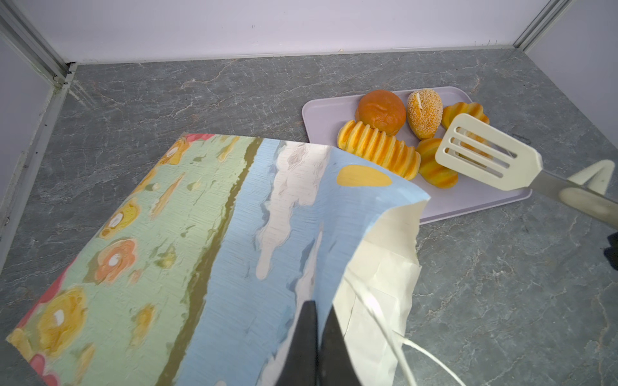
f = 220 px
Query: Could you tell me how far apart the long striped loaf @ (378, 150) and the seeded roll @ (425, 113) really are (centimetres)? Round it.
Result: 13 cm
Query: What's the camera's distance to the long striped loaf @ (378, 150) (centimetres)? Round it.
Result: 36 cm
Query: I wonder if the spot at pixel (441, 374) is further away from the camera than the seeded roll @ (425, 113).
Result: no
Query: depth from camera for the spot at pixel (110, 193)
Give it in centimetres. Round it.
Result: 32 cm
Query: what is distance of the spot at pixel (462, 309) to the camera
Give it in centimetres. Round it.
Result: 30 cm
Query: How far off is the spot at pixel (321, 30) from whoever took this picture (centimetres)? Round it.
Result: 51 cm
